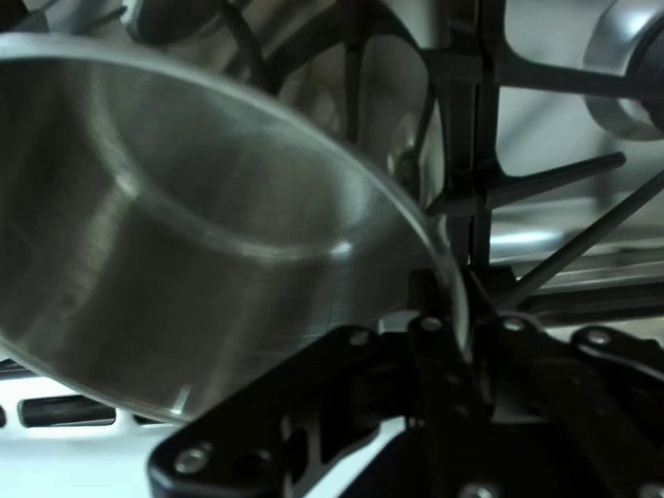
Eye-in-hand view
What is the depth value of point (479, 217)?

31.0 cm

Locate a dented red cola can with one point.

Not in frame

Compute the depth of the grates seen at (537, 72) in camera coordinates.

22.3 cm

